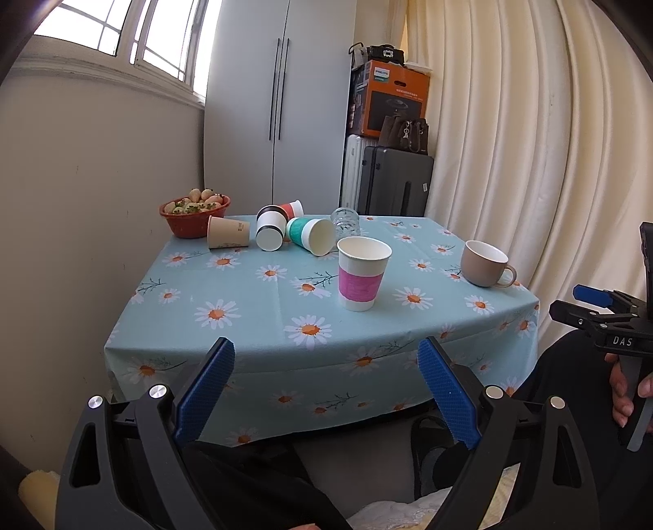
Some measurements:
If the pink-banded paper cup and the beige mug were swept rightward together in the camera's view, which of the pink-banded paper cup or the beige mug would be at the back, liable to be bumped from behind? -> the pink-banded paper cup
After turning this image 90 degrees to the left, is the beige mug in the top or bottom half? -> top
